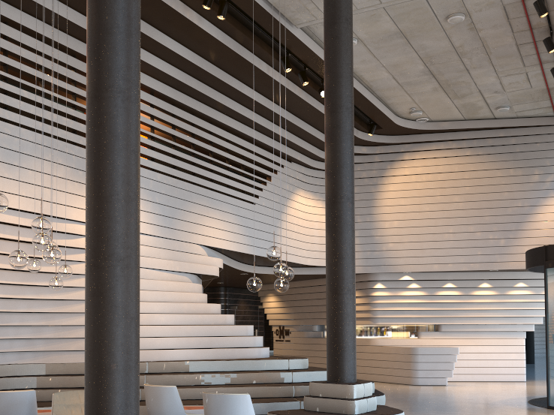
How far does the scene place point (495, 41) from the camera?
11.7 meters

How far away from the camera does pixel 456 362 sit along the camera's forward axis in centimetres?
1552

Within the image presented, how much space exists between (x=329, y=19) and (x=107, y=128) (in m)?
5.10

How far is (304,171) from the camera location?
1607 centimetres

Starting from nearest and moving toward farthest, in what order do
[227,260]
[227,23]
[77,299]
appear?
[77,299] → [227,23] → [227,260]

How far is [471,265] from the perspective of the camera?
15.6 m

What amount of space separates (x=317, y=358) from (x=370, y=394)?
10333 mm

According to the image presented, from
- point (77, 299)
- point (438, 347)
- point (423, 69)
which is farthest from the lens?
point (438, 347)

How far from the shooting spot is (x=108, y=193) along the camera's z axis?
4466mm

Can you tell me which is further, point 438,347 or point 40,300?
point 438,347

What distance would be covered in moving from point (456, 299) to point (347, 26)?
949 cm

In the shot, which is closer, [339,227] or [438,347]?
[339,227]

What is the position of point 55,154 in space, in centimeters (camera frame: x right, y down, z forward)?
(-294, -71, 884)

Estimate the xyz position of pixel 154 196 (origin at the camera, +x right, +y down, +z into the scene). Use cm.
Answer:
(-198, -17, 1070)

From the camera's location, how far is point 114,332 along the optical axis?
4.31 meters

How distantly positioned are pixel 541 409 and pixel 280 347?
9.69m

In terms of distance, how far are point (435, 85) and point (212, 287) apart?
10.5 meters

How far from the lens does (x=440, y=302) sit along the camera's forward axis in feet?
55.3

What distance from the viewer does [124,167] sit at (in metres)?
4.54

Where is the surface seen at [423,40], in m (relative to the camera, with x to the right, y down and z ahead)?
(2.40, -2.73, 11.58)

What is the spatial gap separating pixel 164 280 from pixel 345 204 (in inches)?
145

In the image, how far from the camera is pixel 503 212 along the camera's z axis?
51.5ft

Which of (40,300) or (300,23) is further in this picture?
(300,23)
